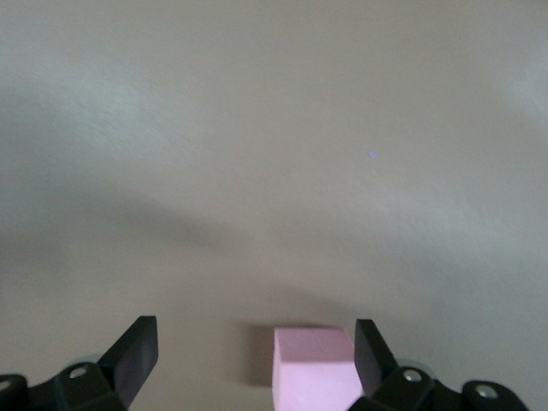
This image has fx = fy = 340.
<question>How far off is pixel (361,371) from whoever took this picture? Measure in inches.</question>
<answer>5.4 in</answer>
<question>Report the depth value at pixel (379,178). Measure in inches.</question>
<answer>11.7 in</answer>
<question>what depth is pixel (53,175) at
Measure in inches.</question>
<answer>11.3 in</answer>
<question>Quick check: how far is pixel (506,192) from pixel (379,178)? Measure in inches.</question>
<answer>4.7 in</answer>
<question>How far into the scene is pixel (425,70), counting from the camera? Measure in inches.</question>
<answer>11.4 in</answer>
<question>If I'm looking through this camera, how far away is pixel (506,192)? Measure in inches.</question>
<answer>11.9 in</answer>
